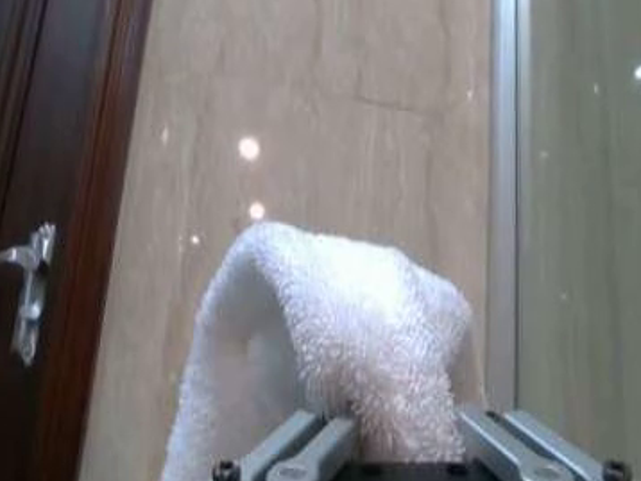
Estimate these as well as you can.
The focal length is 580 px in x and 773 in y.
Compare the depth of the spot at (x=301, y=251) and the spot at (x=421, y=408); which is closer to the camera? the spot at (x=421, y=408)
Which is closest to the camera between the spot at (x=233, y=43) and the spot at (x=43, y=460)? the spot at (x=43, y=460)
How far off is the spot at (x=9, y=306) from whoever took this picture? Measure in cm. 84.8 centimetres
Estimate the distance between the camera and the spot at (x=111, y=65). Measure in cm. 81.1 centimetres
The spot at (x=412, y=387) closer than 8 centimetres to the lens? no
